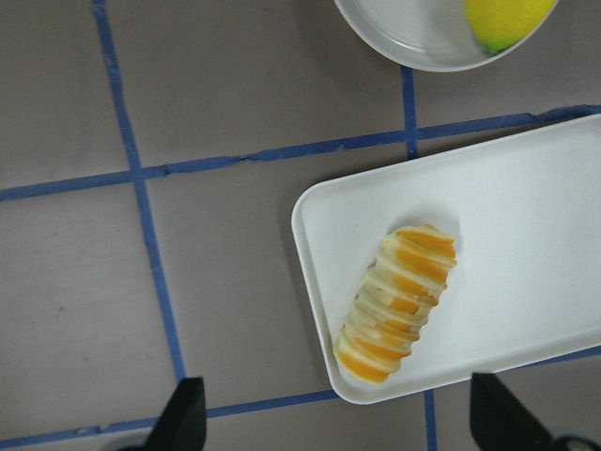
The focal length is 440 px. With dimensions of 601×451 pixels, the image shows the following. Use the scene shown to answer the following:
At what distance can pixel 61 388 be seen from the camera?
40.9 centimetres

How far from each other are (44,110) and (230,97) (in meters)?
0.151

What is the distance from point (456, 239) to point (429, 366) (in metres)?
0.128

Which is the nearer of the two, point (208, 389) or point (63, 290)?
point (63, 290)

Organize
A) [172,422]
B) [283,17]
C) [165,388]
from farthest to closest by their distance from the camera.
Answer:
[165,388] > [283,17] > [172,422]

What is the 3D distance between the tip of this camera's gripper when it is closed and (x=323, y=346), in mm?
248

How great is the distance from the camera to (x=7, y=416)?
1.357 feet

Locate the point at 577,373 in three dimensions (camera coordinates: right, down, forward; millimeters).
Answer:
(274, 147, 433)

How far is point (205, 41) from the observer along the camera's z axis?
0.347 metres

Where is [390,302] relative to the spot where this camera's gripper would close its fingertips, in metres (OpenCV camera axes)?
(0.061, 0.006, 0.203)

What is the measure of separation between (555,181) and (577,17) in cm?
13.6

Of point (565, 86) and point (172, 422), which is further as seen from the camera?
point (565, 86)

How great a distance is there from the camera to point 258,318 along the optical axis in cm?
40.3

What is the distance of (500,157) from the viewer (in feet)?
1.239

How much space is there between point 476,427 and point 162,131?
1.030 ft

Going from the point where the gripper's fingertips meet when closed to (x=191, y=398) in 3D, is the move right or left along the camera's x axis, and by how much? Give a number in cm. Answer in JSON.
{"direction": "left", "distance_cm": 4.5}

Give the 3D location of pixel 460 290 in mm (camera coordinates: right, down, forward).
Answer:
(147, 61, 406)

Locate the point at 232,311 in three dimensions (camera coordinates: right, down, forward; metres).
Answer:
(-0.064, 0.079, 0.401)

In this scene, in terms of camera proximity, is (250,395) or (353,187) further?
(250,395)

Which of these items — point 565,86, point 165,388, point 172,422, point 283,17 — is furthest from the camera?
point 165,388

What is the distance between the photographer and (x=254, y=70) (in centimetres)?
35.4

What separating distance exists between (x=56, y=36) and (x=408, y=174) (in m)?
0.304

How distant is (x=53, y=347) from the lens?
0.400 m

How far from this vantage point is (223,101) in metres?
0.358

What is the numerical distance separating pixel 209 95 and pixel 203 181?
7.1cm

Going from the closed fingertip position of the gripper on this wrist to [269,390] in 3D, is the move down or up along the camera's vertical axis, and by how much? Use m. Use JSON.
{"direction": "down", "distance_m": 0.101}

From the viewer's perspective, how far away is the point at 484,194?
1.263 ft
